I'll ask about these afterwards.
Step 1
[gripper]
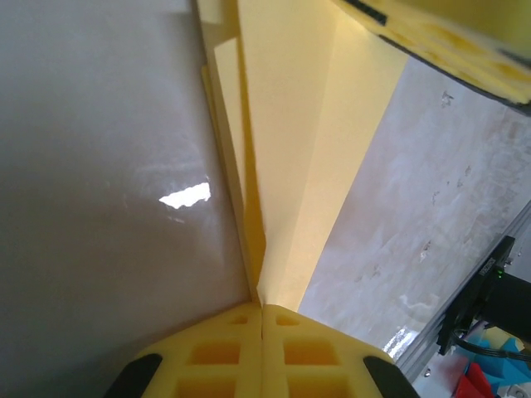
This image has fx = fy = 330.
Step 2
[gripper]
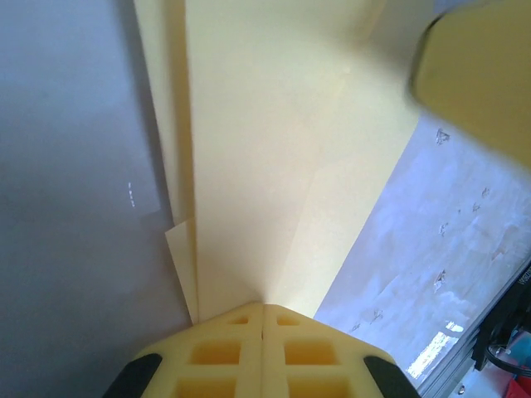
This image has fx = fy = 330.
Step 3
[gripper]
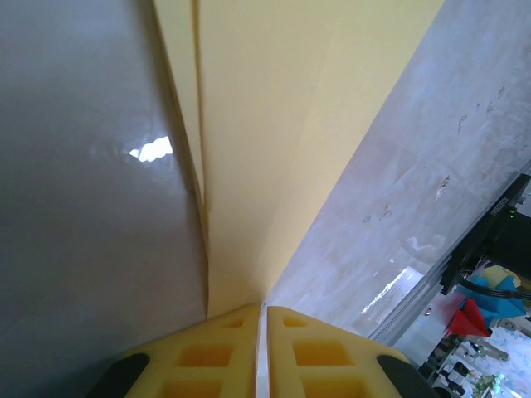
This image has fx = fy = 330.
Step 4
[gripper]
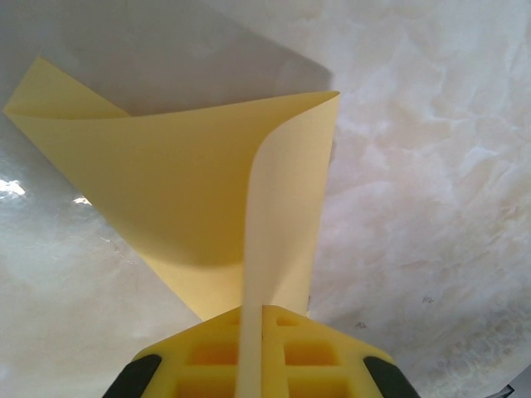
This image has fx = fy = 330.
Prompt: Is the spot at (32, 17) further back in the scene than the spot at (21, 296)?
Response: no

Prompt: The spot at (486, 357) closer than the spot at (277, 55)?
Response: no

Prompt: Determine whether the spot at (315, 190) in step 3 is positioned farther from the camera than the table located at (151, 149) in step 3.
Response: yes

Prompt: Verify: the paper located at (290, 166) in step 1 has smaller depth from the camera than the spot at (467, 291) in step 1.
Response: yes

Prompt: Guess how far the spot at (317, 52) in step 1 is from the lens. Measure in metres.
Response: Looks like 0.073m.

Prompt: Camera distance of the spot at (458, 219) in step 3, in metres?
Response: Somewhere near 0.247m.

